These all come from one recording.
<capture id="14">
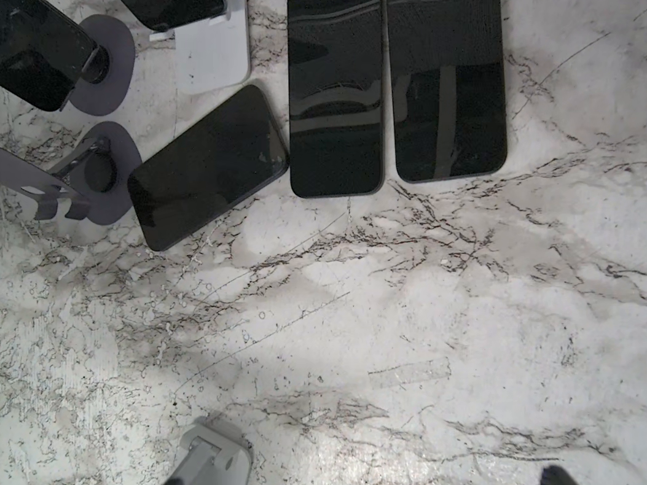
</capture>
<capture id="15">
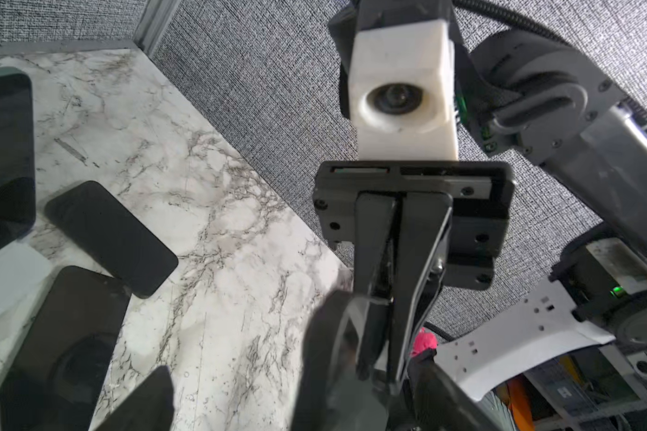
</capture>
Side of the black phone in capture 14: left.
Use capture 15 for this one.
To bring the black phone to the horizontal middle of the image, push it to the right.
